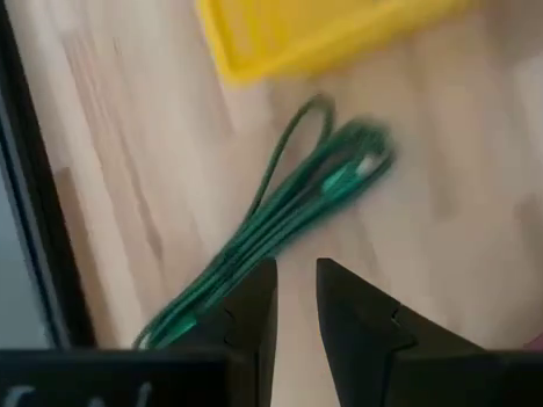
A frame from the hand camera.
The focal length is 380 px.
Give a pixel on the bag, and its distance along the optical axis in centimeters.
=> I can't find the bag in this picture.
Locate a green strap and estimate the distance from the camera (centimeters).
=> (284, 220), 18.1 centimeters
